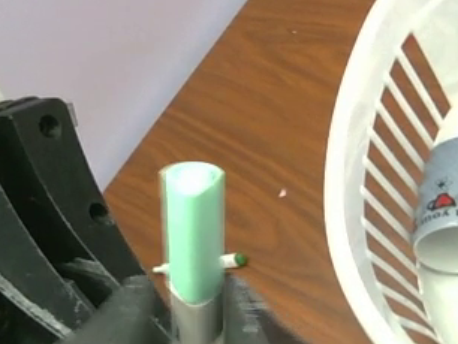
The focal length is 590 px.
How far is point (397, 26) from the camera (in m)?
0.40
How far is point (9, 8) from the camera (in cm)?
59.6
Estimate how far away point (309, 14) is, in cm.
65.8
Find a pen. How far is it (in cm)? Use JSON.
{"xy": [193, 186], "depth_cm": 12.0}
